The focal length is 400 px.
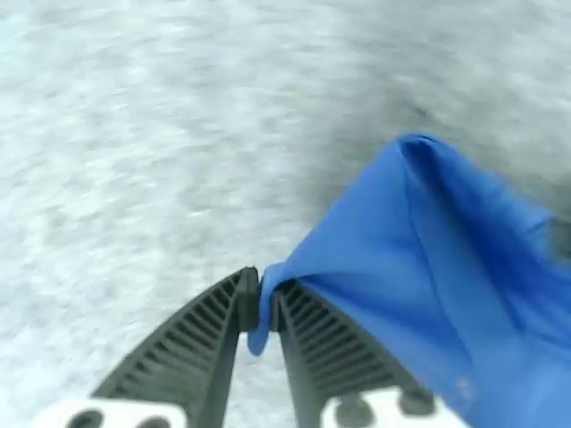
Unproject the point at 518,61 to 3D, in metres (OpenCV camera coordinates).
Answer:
(0.110, -0.073, 0.190)

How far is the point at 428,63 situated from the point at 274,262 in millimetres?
120

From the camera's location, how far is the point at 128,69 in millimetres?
191

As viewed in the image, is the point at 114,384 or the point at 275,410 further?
the point at 275,410

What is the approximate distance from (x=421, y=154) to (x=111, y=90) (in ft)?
0.481

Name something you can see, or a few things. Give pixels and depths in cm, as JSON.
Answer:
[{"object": "blue shirt", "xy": [427, 258], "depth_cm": 17.8}]

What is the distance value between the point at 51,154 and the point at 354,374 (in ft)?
0.591

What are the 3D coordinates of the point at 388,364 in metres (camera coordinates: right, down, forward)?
(0.022, 0.032, 0.085)

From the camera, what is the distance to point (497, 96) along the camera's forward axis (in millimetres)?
191

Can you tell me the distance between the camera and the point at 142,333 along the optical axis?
202mm

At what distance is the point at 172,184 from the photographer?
195 millimetres

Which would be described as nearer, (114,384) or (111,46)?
(114,384)

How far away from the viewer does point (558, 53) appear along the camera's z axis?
7.46 inches

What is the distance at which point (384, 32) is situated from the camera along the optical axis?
0.621 feet

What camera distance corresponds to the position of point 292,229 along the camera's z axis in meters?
0.197

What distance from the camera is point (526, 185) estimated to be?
19.5cm

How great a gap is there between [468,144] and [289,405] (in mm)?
156
